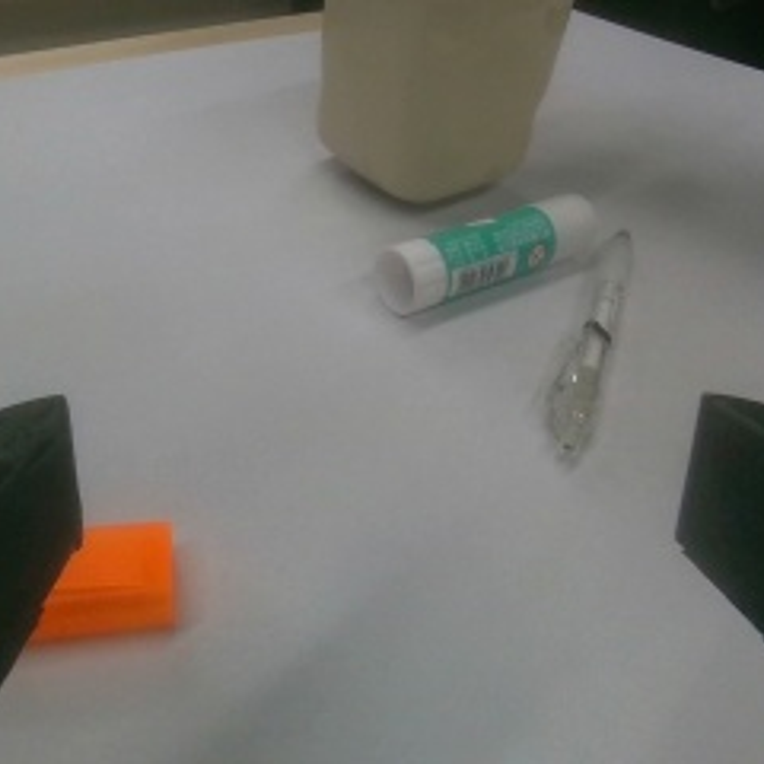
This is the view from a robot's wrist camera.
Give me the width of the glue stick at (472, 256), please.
24mm
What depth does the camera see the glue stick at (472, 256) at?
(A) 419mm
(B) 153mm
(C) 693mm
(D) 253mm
(D) 253mm
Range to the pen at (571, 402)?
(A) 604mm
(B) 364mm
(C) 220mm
(C) 220mm
